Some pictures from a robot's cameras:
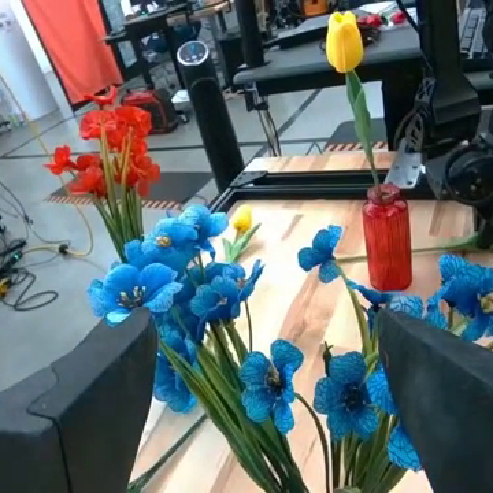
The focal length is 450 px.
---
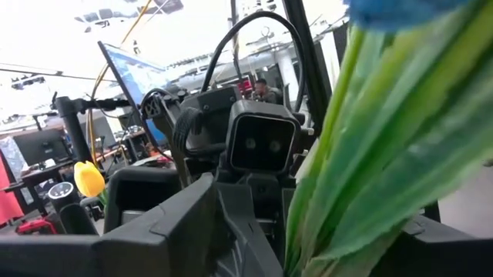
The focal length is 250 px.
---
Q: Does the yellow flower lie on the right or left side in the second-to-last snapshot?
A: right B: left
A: A
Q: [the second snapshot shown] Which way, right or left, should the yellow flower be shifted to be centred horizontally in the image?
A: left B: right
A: B
